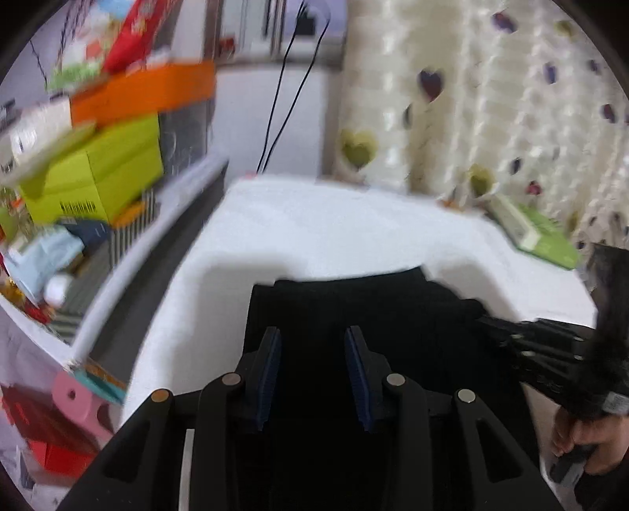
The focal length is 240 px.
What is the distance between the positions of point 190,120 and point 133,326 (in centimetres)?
36.1

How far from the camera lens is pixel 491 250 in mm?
291

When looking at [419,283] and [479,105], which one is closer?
[419,283]

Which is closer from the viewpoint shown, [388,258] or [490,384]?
[490,384]

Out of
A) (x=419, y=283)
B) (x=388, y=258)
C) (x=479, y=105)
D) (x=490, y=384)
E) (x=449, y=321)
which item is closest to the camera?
(x=490, y=384)

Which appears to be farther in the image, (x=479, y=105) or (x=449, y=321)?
(x=479, y=105)

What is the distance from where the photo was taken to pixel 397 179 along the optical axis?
0.382 metres

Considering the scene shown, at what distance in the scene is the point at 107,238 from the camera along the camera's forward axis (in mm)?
190

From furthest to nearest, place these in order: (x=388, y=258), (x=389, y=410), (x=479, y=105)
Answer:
(x=479, y=105) → (x=388, y=258) → (x=389, y=410)

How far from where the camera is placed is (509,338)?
0.449 feet

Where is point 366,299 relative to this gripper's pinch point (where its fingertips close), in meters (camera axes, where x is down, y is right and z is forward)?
(-0.012, 0.045, 0.059)

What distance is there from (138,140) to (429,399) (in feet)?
1.237

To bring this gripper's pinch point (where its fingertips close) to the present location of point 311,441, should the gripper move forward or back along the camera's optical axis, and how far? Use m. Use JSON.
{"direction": "back", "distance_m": 0.022}

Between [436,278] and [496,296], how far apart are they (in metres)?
0.089

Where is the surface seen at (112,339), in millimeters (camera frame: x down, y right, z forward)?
(82, -236, 209)

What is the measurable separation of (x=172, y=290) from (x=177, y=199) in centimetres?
20.4

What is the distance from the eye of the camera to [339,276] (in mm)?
220

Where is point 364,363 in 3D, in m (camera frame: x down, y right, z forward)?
(0.036, 0.021, 0.088)

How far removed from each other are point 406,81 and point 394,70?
27mm

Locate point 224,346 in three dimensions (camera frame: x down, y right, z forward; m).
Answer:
(0.054, -0.061, 0.159)

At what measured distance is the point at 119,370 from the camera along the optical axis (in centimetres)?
22.0

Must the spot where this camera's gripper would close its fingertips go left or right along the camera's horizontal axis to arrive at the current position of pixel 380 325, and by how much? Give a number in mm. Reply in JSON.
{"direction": "right", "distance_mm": 52}

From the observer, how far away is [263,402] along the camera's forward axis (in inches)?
2.88

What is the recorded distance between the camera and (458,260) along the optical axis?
10.22 inches

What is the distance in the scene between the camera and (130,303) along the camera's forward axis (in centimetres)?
24.5

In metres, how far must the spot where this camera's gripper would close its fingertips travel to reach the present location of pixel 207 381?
0.078

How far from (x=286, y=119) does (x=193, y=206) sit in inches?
9.69
